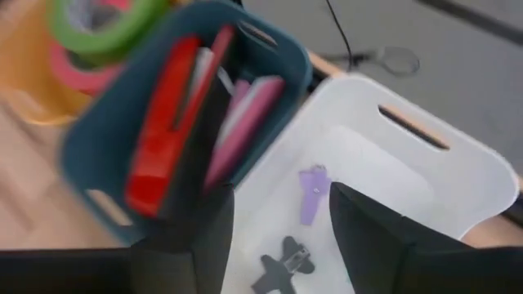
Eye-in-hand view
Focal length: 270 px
gripper translation to the pinkish-red roll near 78,72 (inches)	left by 8, then up by 1, then forward by 7
range to the dark stapler remover near 286,261 from gripper tips (inches)	6
the purple stapler remover near 313,193 left/right of gripper	right
